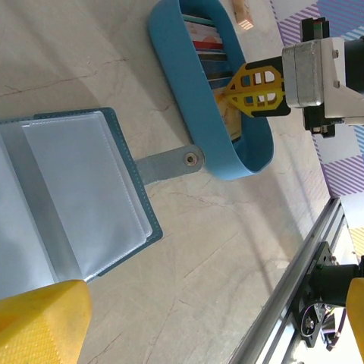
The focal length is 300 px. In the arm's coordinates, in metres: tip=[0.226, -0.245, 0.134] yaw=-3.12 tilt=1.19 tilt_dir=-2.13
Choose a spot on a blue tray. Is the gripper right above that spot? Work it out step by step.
Blue tray: at (198, 114)
Spot straight below the gripper: (38, 307)
Offset right in the image ≈ 0.087 m
Offset up in the image ≈ 0.162 m
Image right, in the arm's axes = (cos(yaw), sin(yaw)) = (cos(-3.12), sin(-3.12)) = (-1.000, -0.022)
Image up, in the arm's axes = (-sin(yaw), cos(yaw)) = (0.022, -1.000)
Move = offset right × image right + offset up × image up = 0.087 × (-1.000, -0.022) + 0.162 × (0.022, -1.000) = (-0.083, -0.164) m
New position = tip + move = (0.226, -0.245) + (-0.083, -0.164) = (0.143, -0.409) m
Length of the move = √((-0.083)² + (-0.164)²) = 0.184 m
Lined up (within 0.02 m)? 0.184 ≥ 0.02, so no
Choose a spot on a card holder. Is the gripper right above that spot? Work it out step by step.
Card holder: at (69, 190)
Spot straight below the gripper: (38, 307)
Offset right in the image ≈ -0.003 m
Offset up in the image ≈ 0.062 m
Image right, in the arm's axes = (cos(yaw), sin(yaw)) = (cos(-3.12), sin(-3.12)) = (-1.000, -0.022)
Image up, in the arm's axes = (-sin(yaw), cos(yaw)) = (0.022, -1.000)
Move = offset right × image right + offset up × image up = -0.003 × (-1.000, -0.022) + 0.062 × (0.022, -1.000) = (0.004, -0.062) m
New position = tip + move = (0.226, -0.245) + (0.004, -0.062) = (0.230, -0.307) m
Length of the move = √(0.004² + (-0.062)²) = 0.062 m
Lined up (within 0.02 m)? 0.062 ≥ 0.02, so no
